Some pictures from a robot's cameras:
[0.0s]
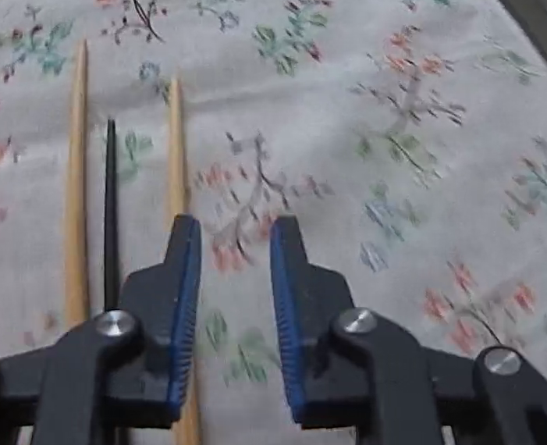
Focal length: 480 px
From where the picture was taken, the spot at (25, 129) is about 6.6 in away.
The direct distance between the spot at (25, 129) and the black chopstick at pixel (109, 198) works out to 1.8 in.
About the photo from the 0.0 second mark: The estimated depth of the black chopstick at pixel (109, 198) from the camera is 6.5 in.
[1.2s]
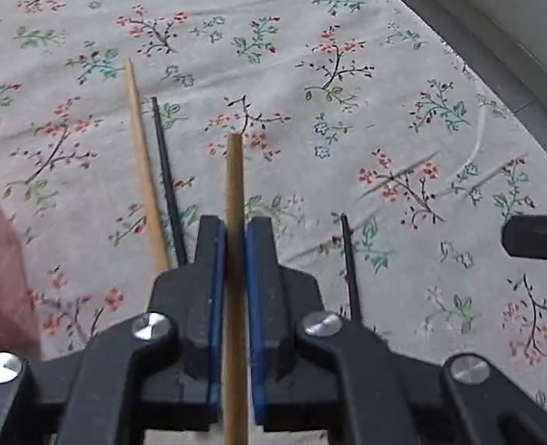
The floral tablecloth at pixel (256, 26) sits 13.2 in from the camera.
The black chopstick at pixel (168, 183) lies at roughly 10.4 in from the camera.
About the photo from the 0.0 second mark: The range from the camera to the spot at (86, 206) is 6.5 in.
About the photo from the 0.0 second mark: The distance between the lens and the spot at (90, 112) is 6.9 in.
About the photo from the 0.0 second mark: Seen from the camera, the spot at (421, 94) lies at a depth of 8.1 in.
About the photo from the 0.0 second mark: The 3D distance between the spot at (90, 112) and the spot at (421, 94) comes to 5.7 in.
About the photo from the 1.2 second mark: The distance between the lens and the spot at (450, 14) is 34.1 in.
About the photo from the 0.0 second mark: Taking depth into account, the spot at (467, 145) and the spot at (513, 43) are 3.3 in apart.
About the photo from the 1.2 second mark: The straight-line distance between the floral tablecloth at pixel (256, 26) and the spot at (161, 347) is 12.1 in.
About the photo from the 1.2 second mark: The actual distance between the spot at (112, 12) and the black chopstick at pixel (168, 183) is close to 6.4 in.
